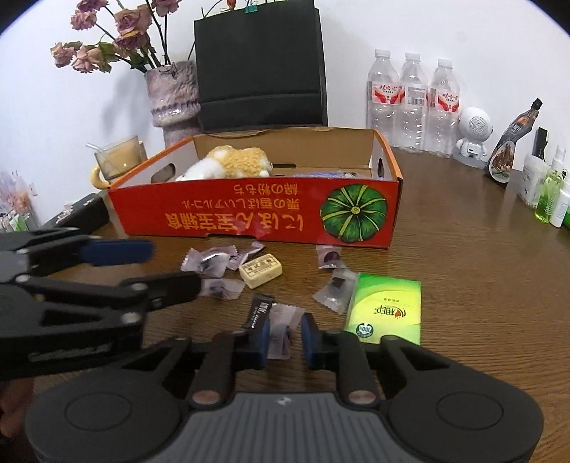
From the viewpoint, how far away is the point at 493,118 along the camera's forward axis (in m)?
0.410

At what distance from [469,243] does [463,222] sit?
4.6 centimetres

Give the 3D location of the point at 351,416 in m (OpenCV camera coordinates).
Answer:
(0.014, 0.035, 0.049)

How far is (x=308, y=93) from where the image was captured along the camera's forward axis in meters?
0.422

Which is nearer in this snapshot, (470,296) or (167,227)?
(470,296)

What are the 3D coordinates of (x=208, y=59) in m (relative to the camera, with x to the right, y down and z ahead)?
(-0.157, -0.398, 0.409)

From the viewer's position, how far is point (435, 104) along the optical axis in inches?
16.54

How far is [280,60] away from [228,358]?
1.652 feet

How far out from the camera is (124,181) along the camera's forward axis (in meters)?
0.296

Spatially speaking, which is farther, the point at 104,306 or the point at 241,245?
the point at 241,245

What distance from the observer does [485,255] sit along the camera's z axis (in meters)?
0.226

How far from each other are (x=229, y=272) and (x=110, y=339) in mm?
159

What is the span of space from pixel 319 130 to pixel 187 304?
1.089 feet

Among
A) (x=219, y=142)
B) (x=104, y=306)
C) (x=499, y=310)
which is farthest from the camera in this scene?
(x=219, y=142)

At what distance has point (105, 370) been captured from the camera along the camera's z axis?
58mm

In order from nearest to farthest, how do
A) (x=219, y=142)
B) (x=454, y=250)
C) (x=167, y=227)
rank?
1. (x=454, y=250)
2. (x=167, y=227)
3. (x=219, y=142)

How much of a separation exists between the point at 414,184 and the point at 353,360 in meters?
0.369

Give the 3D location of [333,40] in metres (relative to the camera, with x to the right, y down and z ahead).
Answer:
(0.103, -0.467, 0.422)

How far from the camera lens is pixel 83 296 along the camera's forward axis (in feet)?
0.279

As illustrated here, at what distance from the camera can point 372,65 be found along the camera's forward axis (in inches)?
16.89

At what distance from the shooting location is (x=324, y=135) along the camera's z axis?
395mm

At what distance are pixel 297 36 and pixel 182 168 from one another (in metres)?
0.320

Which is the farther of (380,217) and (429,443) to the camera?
(380,217)
